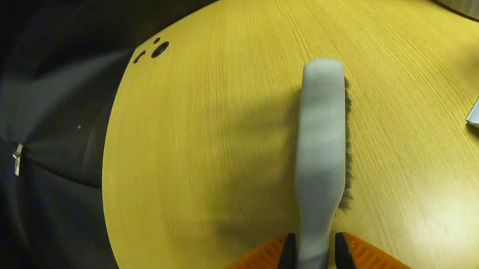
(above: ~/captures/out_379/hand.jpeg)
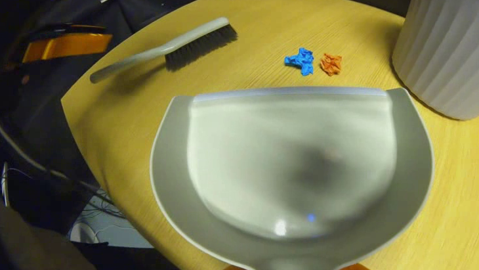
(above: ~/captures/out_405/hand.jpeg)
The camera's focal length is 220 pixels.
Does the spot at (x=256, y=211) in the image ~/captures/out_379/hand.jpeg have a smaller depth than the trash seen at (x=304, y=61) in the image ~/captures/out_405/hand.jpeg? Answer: Yes
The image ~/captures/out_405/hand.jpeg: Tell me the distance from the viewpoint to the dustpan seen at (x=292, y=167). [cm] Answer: Around 16.2 cm
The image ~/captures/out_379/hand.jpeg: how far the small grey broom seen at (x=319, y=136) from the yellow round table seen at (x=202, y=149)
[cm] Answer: Around 16.0 cm
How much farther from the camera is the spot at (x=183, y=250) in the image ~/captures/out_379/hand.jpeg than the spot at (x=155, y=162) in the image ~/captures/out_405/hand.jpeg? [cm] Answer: 6.6 cm
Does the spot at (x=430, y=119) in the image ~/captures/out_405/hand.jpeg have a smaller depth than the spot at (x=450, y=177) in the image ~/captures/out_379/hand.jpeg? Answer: No
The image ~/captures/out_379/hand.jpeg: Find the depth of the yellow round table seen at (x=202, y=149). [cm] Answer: Around 26.0 cm
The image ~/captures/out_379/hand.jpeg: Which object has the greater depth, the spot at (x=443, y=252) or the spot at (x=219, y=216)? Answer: The spot at (x=219, y=216)
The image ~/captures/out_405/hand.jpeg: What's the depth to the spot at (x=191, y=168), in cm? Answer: Around 18.1 cm
